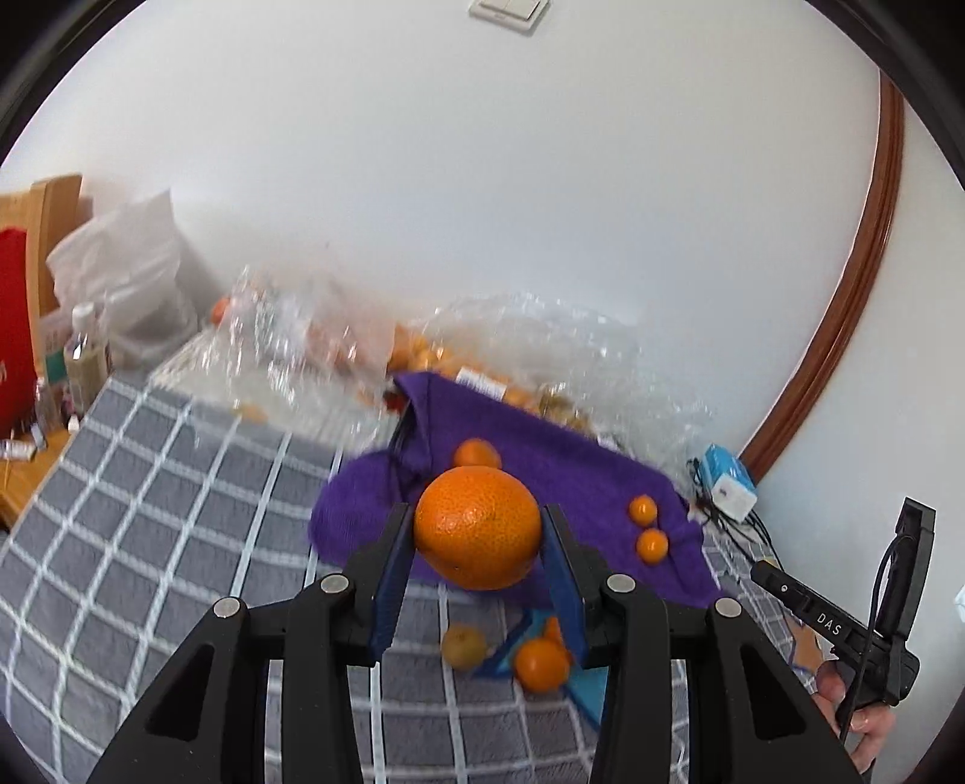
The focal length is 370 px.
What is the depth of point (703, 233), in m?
0.433
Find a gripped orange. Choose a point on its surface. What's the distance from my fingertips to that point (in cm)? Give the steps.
Where the fingertips would meet: at (476, 515), depth ≈ 13.1 cm
Gripped orange: at (477, 529), depth ≈ 10.0 cm
Forward = object depth - fingertip depth = 10.0 - 13.1 = -3.1 cm
Right of the fingertips ≈ 0.0 cm
Down from the fingertips ≈ -0.4 cm
Total distance = √(forward² + right² + down²) = √((-3.1)² + 0.0² + (-0.4)²) = 3.1 cm
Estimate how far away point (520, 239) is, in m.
0.440
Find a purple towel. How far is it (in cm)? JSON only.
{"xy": [564, 469], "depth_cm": 40.0}
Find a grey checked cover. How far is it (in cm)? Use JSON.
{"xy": [172, 505], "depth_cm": 17.0}
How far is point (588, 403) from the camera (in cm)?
46.6
